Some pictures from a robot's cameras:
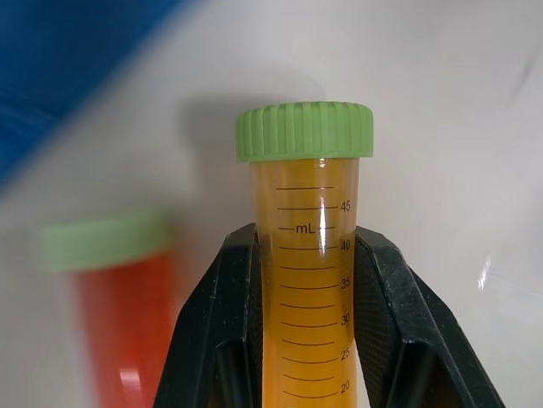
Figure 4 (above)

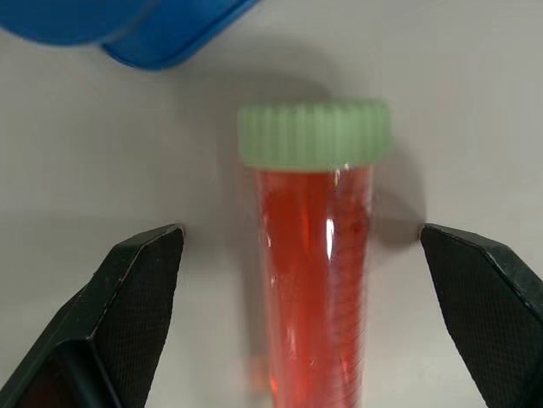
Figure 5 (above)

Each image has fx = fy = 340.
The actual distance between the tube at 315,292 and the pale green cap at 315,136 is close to 0.039 metres.
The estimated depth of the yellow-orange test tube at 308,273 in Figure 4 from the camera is 0.082 metres.
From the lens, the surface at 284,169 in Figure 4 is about 0.080 metres away.
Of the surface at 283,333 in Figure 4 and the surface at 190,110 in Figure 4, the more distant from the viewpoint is the surface at 190,110 in Figure 4.
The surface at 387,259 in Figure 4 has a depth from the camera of 0.075 metres.
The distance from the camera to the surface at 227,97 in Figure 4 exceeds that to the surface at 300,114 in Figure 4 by 0.039 metres.
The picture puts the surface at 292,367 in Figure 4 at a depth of 0.088 metres.
